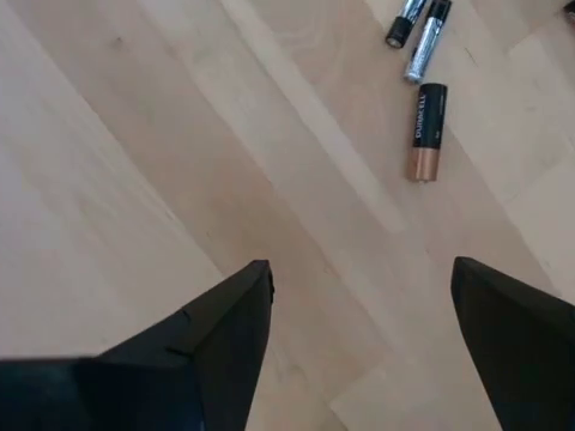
Operator: how far is the hand from the black-and-copper battery at (433, 91) at the finger tips
A: 5 inches
B: 3 inches
Robot: A
